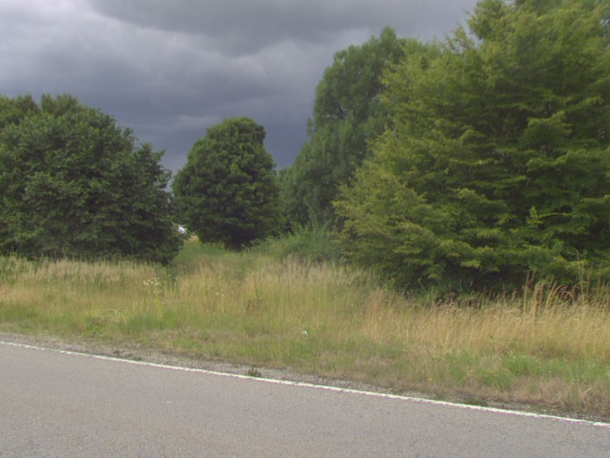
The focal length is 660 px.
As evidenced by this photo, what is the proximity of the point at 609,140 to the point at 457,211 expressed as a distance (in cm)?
327

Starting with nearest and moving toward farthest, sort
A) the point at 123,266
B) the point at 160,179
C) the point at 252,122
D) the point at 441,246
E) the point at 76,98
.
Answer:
the point at 441,246 < the point at 123,266 < the point at 160,179 < the point at 76,98 < the point at 252,122

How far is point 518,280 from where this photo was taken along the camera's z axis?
12.9 meters

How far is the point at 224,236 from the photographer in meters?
52.8

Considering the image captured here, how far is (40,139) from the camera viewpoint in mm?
23939

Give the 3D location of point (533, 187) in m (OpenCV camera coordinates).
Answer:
(4.32, -0.78, 13.01)

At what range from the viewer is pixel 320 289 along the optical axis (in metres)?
14.5

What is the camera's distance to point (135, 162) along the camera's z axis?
1023 inches

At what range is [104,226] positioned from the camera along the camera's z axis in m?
23.8

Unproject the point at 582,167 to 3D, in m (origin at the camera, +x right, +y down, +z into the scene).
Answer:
(5.12, -1.12, 12.74)

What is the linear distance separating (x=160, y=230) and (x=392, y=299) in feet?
50.7

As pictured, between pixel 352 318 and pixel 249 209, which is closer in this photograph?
pixel 352 318

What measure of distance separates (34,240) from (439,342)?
17.2 metres

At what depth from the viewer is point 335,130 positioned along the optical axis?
25275 mm

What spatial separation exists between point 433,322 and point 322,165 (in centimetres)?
1446

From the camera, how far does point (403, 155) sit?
13414mm

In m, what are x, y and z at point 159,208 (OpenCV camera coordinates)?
(-5.94, -0.82, 26.56)

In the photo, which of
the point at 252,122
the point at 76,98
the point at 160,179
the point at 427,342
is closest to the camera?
the point at 427,342

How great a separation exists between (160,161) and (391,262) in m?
16.3

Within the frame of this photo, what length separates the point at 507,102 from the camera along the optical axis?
504 inches

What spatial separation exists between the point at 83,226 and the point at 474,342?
1837 centimetres

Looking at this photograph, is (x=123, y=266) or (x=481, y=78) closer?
(x=481, y=78)

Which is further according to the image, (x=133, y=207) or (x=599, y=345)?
(x=133, y=207)
